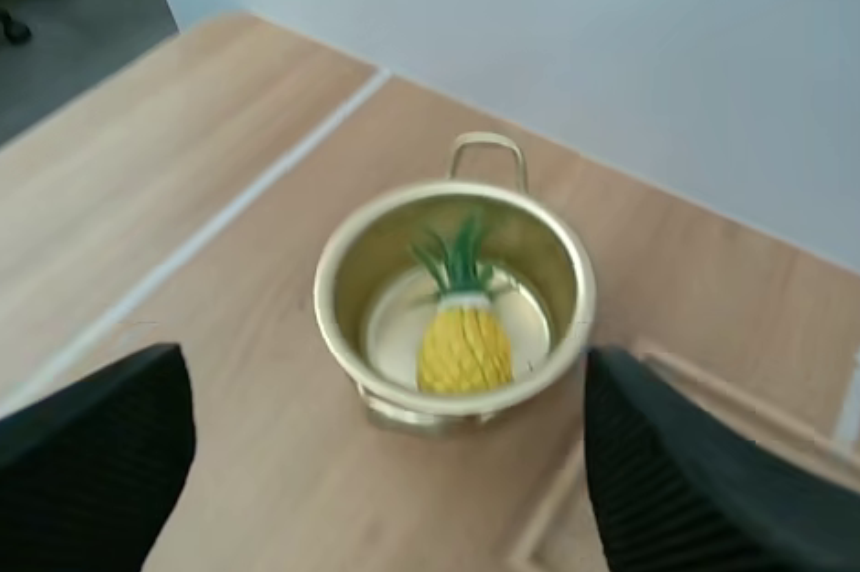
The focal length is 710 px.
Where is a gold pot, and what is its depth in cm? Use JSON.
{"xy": [372, 287], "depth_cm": 47.4}
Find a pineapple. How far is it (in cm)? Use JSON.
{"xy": [465, 355], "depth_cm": 39.9}
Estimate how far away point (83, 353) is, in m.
0.47
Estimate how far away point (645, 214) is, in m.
0.55
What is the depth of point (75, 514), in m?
0.08
